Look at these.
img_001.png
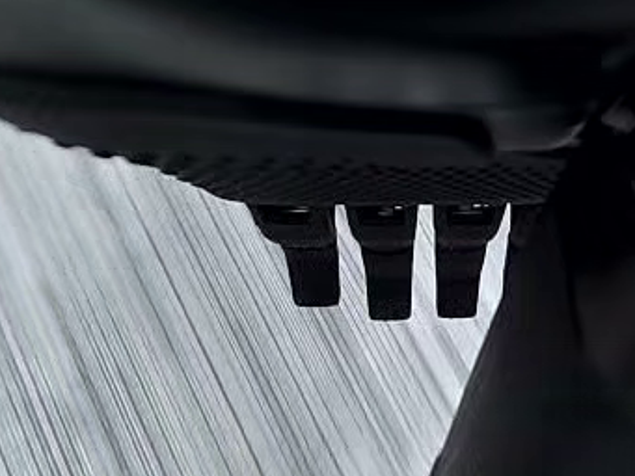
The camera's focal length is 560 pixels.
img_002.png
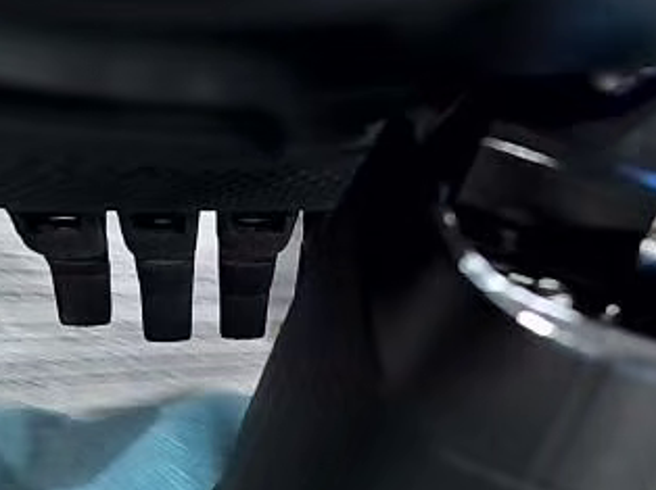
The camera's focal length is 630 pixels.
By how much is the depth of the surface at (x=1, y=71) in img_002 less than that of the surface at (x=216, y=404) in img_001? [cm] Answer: 56.5 cm
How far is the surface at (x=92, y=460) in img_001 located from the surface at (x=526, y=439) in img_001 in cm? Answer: 62.5 cm
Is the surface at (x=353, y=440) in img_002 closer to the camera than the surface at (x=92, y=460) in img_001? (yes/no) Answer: yes
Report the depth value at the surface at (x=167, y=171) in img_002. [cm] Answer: 7.7 cm
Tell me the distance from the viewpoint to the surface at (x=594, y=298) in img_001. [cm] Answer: 5.4 cm
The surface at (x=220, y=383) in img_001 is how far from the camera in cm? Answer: 63.1 cm
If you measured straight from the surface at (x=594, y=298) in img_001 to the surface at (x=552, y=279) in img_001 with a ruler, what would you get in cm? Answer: 0.5 cm
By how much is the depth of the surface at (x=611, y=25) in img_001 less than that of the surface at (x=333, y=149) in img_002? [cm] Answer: 2.5 cm
